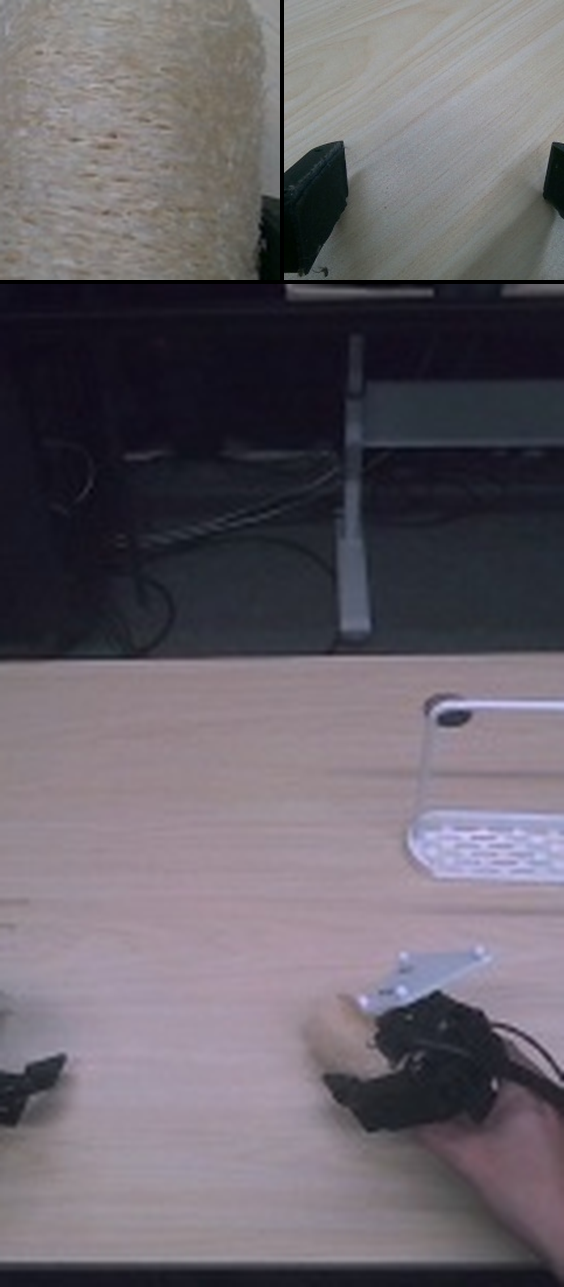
I want to know how far the point at column 44, row 172 is from the camera. Answer in cm. Answer in a sentence.
The estimated depth of the point at column 44, row 172 from the camera is 7 cm.
How far back from the lens is the point at column 272, row 80 in cm? Answer in a sentence.
The z-distance from the camera to the point at column 272, row 80 is 14 cm.
In terms of depth, which comes first from the camera: the point at column 270, row 161 or the loofah at pixel column 96, row 270? Answer in a sentence.
The point at column 270, row 161 and the loofah at pixel column 96, row 270 differ in depth, and the closer of them is the loofah at pixel column 96, row 270.
Measure the straight-line distance from the point at column 272, row 80 to the loofah at pixel column 96, row 270. Answer in cm. Answer in a sentence.
The point at column 272, row 80 and the loofah at pixel column 96, row 270 are 9 cm apart.
How far away from the viewer does the point at column 66, row 270 sit in cm? Answer in a sentence.
The camera sees the point at column 66, row 270 at a depth of 6 cm.
depth of the point at column 12, row 189
Answer in cm. Answer in a sentence.
The point at column 12, row 189 has a depth from the camera of 7 cm.
